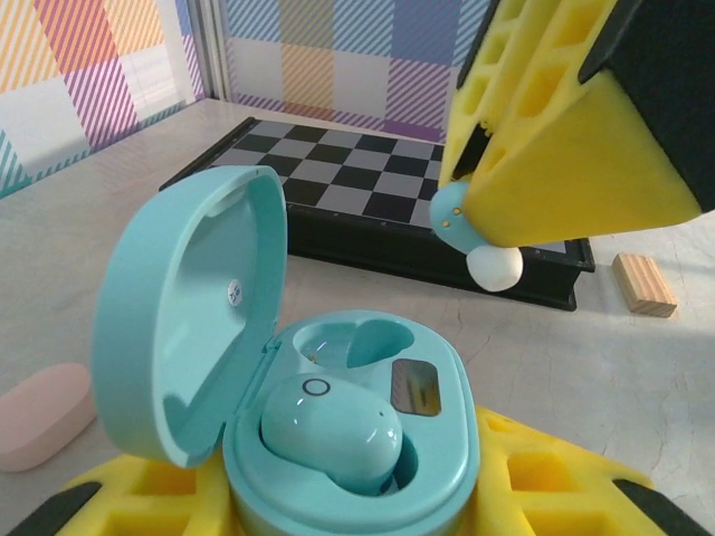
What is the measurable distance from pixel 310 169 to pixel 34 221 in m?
0.265

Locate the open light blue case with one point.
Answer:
[335,469]

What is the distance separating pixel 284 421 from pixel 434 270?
30.6 centimetres

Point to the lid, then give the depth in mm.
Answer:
(184, 302), 72 mm

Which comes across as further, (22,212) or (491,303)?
(22,212)

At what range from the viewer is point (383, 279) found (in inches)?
14.21

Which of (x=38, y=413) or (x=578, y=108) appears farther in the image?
(x=38, y=413)

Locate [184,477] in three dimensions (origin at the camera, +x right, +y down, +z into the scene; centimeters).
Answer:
(-2.5, 3.1, 6.5)

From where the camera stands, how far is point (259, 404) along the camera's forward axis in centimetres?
6.9

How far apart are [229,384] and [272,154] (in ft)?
1.277

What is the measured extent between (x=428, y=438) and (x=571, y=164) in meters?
0.054

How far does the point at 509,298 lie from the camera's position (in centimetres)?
34.7

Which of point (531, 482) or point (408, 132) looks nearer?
point (531, 482)

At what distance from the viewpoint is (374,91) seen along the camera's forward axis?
654 millimetres

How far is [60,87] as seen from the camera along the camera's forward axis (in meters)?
0.503

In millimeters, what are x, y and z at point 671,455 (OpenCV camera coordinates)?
(185, 107, 250)

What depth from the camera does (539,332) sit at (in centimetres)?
32.1

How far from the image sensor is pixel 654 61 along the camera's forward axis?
6.6 centimetres

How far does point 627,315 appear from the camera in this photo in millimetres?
336
